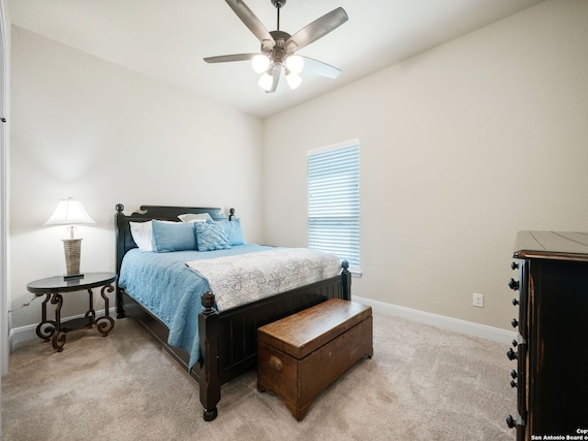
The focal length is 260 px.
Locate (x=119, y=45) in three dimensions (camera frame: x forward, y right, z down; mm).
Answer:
(2663, -1819, -1815)

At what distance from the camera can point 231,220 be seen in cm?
374

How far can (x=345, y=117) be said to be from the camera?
3481mm

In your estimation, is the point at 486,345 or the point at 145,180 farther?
the point at 145,180

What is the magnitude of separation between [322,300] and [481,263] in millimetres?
1562

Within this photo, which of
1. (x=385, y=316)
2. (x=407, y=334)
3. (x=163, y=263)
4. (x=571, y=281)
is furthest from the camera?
(x=385, y=316)

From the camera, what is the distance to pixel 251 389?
174 centimetres

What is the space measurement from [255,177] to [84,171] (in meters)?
2.40

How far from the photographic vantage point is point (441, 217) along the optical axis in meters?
2.74

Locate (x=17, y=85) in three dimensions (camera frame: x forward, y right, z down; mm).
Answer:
(2375, -2590, -1264)

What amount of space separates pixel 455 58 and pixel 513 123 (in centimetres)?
88

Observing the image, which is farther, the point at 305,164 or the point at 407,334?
the point at 305,164

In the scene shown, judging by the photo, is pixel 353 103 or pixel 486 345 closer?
pixel 486 345

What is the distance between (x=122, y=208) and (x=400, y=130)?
3.34 meters

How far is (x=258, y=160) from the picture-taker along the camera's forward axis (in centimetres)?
458

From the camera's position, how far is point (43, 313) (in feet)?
7.47

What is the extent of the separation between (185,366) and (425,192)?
2.74 metres

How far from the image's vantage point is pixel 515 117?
7.65 ft

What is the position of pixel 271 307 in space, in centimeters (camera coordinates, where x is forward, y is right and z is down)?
(191, -17, 64)

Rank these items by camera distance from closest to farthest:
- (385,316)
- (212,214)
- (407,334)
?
(407,334) < (385,316) < (212,214)

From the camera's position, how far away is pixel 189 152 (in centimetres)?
365

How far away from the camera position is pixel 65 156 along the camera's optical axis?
2.65 metres

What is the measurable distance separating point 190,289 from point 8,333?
1924 millimetres
